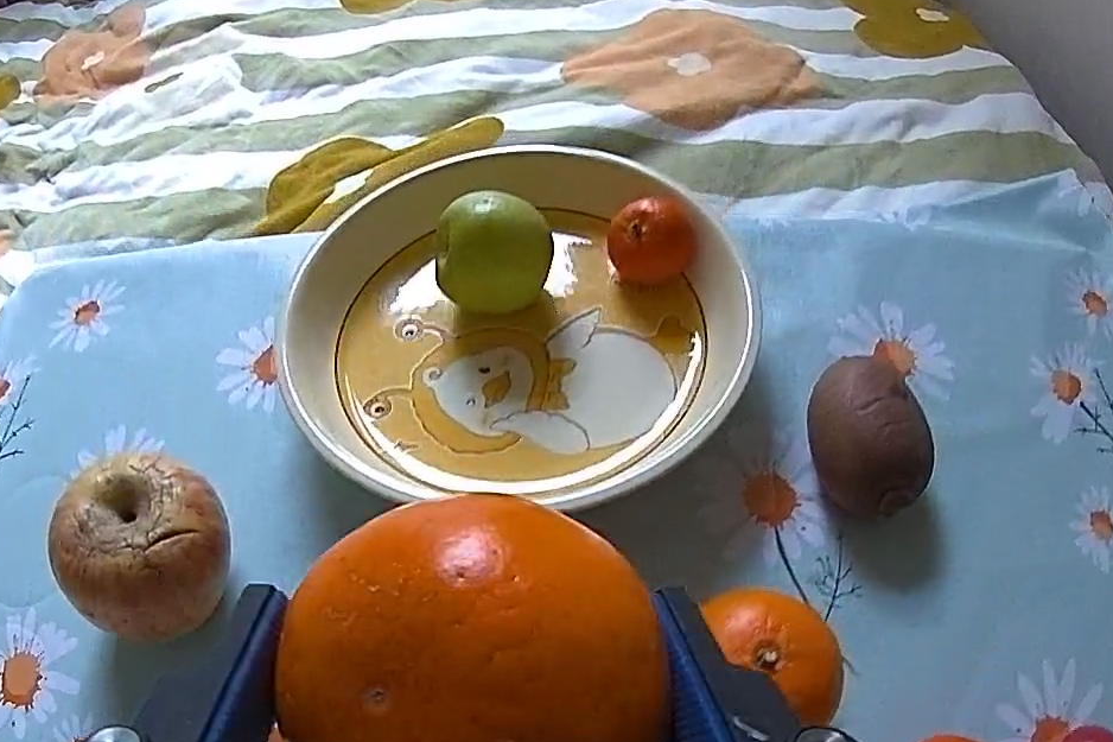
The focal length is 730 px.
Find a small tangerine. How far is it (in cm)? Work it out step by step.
Location: (650, 240)
Opposite edges: (634, 201), (669, 282)
Apparent size = √((669 − 634)² + (282 − 201)²) = 88 px
Real size ≈ 3.8 cm
Distance from the camera = focal length × real size ÷ apparent size = 730 × 3.8 ÷ 88 = 31.5 cm
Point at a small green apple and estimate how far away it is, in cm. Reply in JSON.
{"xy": [496, 252], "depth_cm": 29.4}
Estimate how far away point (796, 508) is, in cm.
25.8
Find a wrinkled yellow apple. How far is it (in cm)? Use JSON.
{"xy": [140, 546], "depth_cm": 22.9}
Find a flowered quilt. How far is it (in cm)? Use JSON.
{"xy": [342, 83], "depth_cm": 83.2}
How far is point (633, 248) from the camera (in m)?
0.302
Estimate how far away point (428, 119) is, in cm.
75.1
